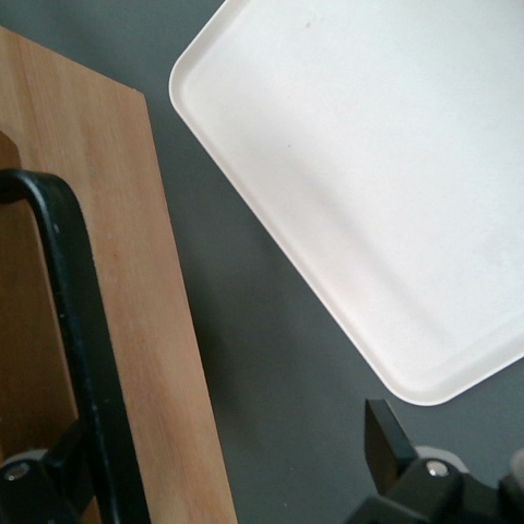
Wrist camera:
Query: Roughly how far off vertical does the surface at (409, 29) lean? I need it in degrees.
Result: 90 deg
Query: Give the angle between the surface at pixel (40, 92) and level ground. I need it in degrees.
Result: 87 deg
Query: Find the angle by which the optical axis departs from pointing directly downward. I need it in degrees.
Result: 24 deg
